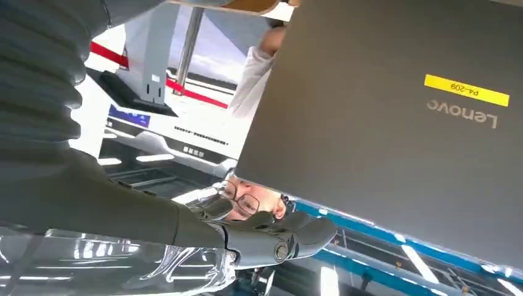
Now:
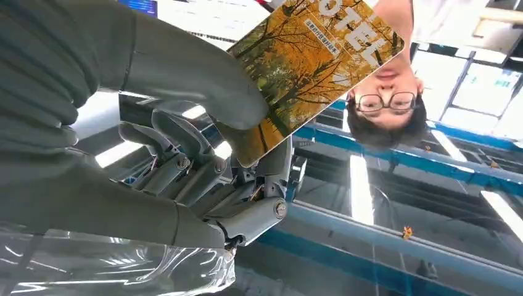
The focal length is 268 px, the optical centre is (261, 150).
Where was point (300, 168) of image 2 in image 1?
[266, 280]
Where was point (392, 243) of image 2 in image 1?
out of view
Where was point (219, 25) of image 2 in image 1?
[207, 126]
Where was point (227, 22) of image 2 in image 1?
[215, 124]
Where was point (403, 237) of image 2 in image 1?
out of view
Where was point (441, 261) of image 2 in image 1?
out of view
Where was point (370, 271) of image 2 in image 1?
out of view
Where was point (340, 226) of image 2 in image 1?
out of view
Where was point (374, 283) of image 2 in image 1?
out of view
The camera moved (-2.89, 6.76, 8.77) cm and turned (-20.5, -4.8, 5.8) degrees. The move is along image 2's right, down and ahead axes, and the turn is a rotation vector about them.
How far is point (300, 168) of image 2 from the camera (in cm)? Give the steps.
Match in image 1: (266, 280)
Lens distortion: small
Without the rotation = (266, 280) rotated by (20.5, 4.8, -5.8) degrees = (295, 174)
Disparity in y = 174 - 168 = 6 px, too small to triangulate
Depth by eye ≈ 225.7 cm
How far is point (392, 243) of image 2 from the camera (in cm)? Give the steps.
Match in image 1: out of view, so can't triangulate
Depth by eye ≈ 238.8 cm
